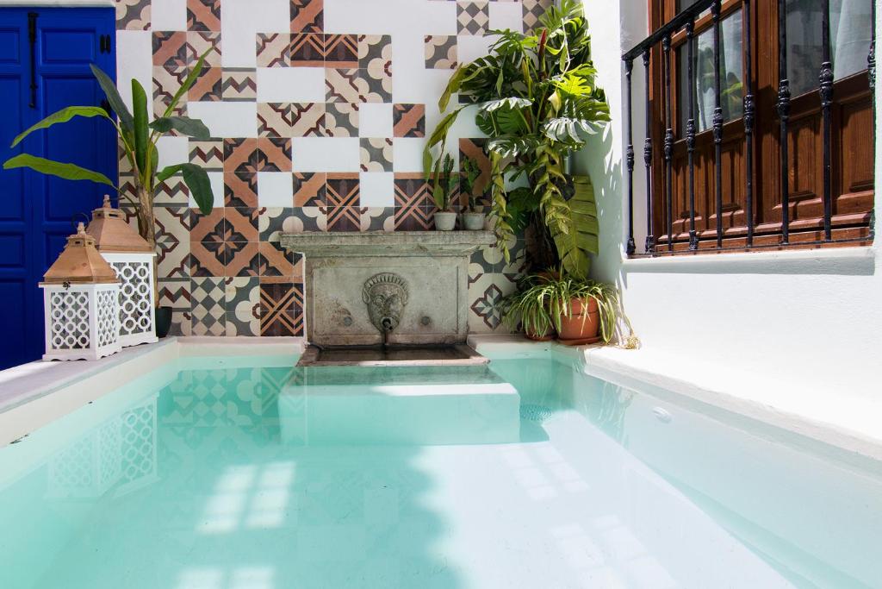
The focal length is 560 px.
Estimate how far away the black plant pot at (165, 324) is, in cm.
415.6
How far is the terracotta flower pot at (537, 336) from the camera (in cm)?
411.3
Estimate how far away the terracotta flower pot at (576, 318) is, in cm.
378.1
